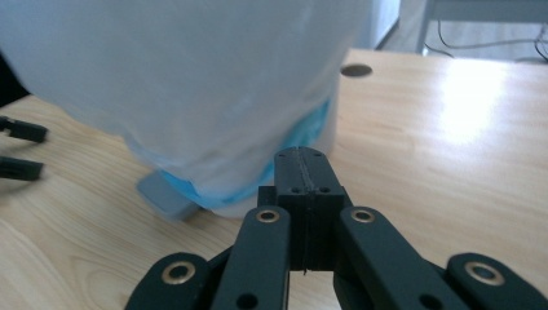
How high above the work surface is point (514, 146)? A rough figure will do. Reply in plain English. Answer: Measured up from the work surface, point (514, 146) is at 0.00 metres.
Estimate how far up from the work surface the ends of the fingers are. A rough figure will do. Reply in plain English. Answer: The tool tip's height over the work surface is 0.13 metres.
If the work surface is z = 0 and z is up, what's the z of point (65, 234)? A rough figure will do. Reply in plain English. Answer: Relative to the work surface, the height of point (65, 234) is 0.00 metres.
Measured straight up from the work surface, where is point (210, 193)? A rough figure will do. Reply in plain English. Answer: Relative to the work surface, the height of point (210, 193) is 0.04 metres.
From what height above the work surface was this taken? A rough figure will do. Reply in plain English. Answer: The lens's height over the work surface is 0.20 metres.
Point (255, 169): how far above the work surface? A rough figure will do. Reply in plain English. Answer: Measured up from the work surface, point (255, 169) is at 0.06 metres.
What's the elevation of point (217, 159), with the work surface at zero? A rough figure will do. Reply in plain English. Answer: Measured up from the work surface, point (217, 159) is at 0.08 metres.
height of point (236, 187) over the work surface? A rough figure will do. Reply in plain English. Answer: Point (236, 187) is 0.05 metres above the work surface.
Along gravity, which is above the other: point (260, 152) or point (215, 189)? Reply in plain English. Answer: The one that's higher is point (260, 152).
